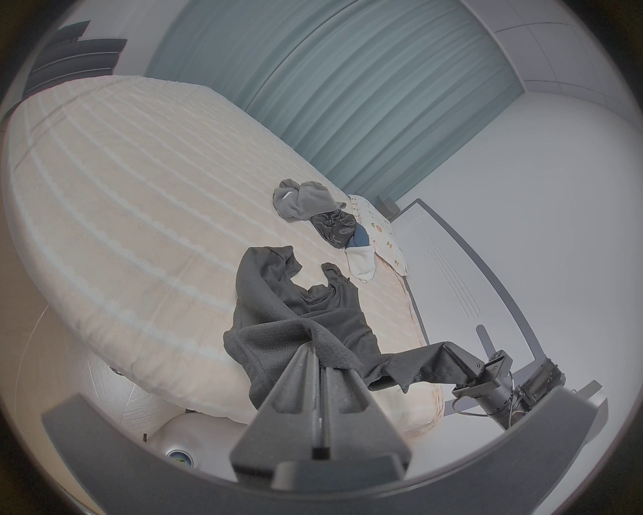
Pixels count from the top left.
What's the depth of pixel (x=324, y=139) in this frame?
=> The camera is 137.2 cm from pixel (x=324, y=139).
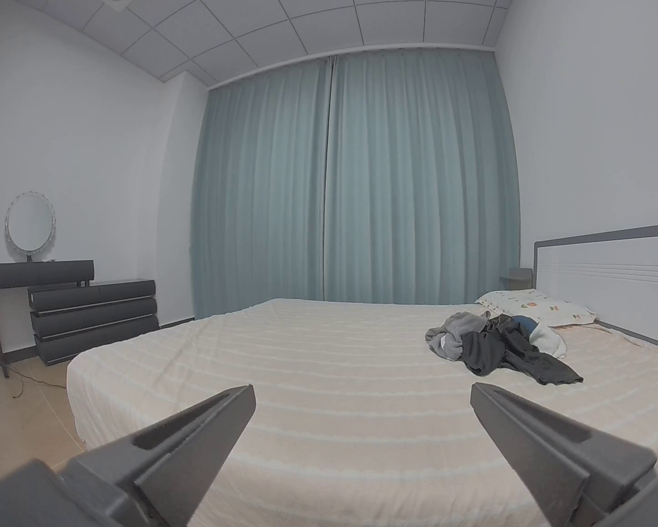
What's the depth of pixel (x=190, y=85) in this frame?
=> The camera is 226.3 cm from pixel (x=190, y=85).
